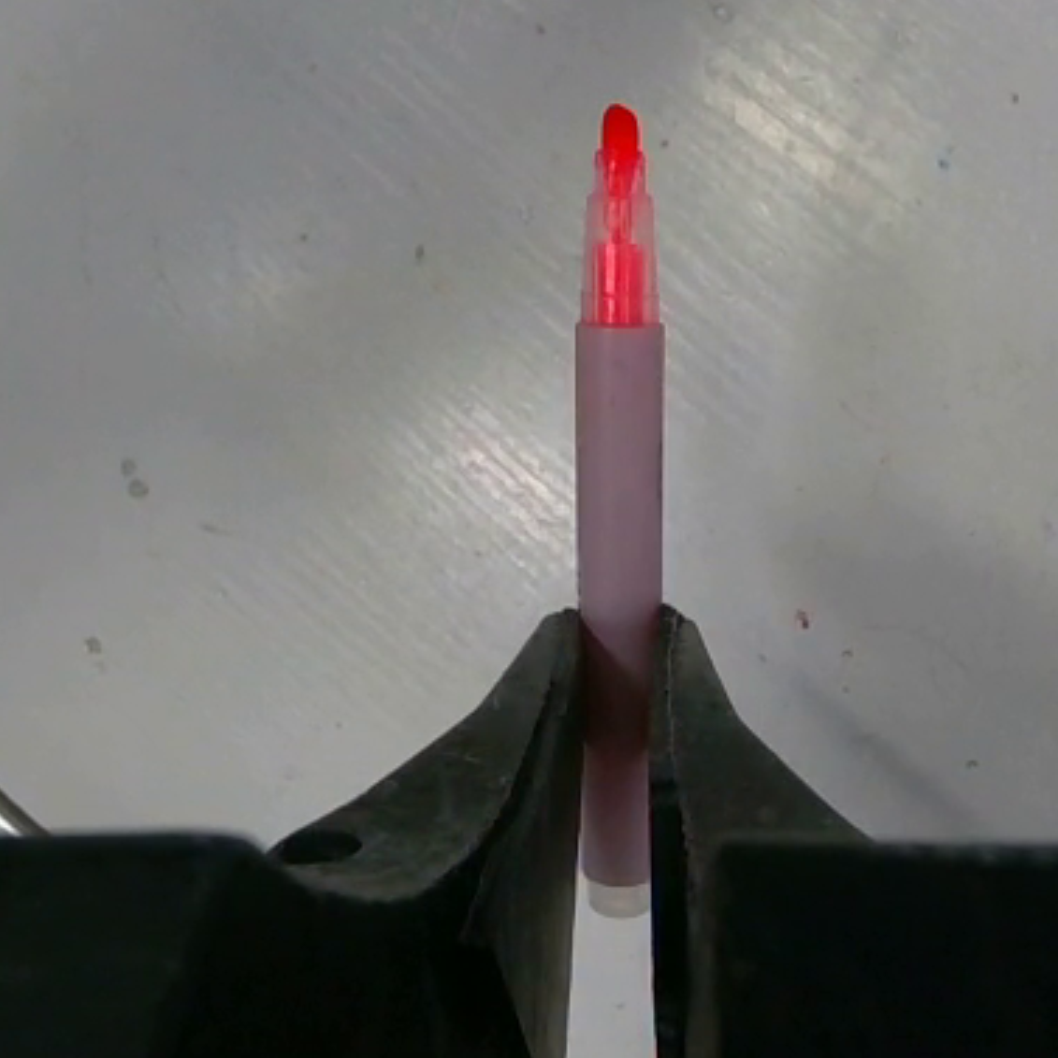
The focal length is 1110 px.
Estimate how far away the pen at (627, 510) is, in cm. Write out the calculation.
Real size ≈ 1.0 cm
Endpoints: (579, 510), (660, 510)
Apparent size = 660 - 579 = 81 px
Distance from the camera = focal length × real size / apparent size = 1110 × 1.0 / 81 = 13.7 cm
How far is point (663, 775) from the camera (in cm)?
9.3
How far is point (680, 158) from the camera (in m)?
0.217
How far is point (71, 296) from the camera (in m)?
0.243
